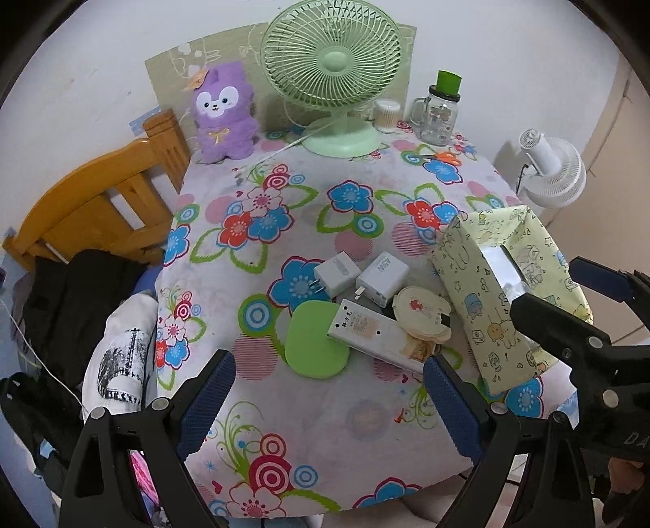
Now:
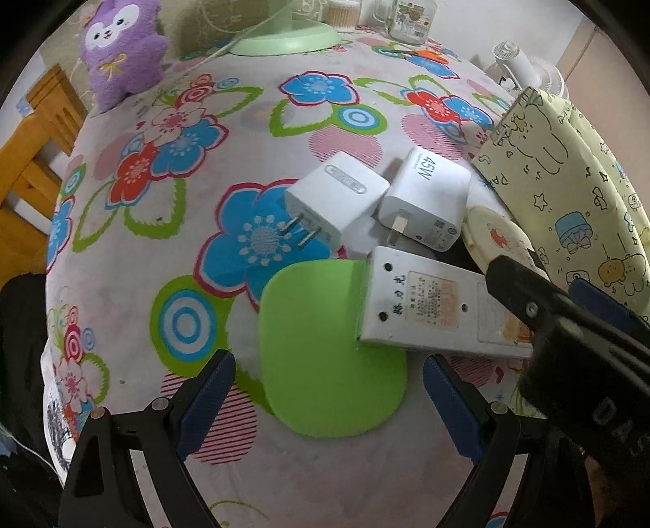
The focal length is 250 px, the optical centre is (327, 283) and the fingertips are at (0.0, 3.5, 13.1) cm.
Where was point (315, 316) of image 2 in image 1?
[314, 323]
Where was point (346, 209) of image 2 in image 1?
[336, 281]
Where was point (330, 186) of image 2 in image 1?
[332, 269]
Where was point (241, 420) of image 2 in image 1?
[269, 361]
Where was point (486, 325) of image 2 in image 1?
[389, 344]
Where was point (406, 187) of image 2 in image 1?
[368, 274]
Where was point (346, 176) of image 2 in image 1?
[341, 265]
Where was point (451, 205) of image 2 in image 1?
[388, 286]
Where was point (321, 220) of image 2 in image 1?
[325, 283]
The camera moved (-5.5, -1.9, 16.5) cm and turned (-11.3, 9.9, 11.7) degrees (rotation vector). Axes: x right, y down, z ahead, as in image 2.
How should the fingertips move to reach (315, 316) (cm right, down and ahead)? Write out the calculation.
Same point in image 1: (314, 323)
Lens distortion: small
With the camera's turn undone = (314, 323) rotated by (11.3, -9.9, -11.7) degrees = (274, 280)
Shift in x = 274 - 315 = -41 px
Pixels from centre = 274 - 327 = -53 px
Depth = (focal length * move right - pixels from centre * move ahead) / shift = (250 * (-5.5) - (-53) * 16.5) / (-41) = (-1375 - (-874.5)) / (-41) = -500.5 / (-41) = 12.2 cm
Right of the camera = (x - centre x) * depth / focal length = (315 - 327) * 12.2 / 250 = -0.6 cm
Down from the camera = (y - centre y) * depth / focal length = (316 - 283) * 12.2 / 250 = 1.6 cm
From the fingertips = (right, down, depth) - fingertips = (-0.6, 1.6, 12.2) - (0.0, 3.5, 13.1) = (-0.6, -1.9, -0.9) cm
If I closed now, would that point be between the fingertips? no
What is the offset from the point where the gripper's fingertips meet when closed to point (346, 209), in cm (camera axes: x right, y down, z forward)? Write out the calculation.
Same point in image 1: (336, 281)
Lens distortion: small
With the camera's turn undone = (336, 281) rotated by (11.3, -9.9, -11.7) degrees = (287, 234)
Shift in x = 287 - 346 = -59 px
Pixels from centre = 287 - 327 = -40 px
Depth = (focal length * move right - pixels from centre * move ahead) / shift = (250 * (-5.5) - (-40) * 16.5) / (-59) = (-1375 - (-660)) / (-59) = -715 / (-59) = 12.1 cm
Right of the camera = (x - centre x) * depth / focal length = (346 - 327) * 12.1 / 250 = 0.9 cm
Down from the camera = (y - centre y) * depth / focal length = (209 - 283) * 12.1 / 250 = -3.6 cm
From the fingertips = (right, down, depth) - fingertips = (0.9, -3.6, 12.1) - (0.0, 3.5, 13.1) = (0.9, -7.1, -1.0) cm
If I closed now, would that point be between the fingertips? no
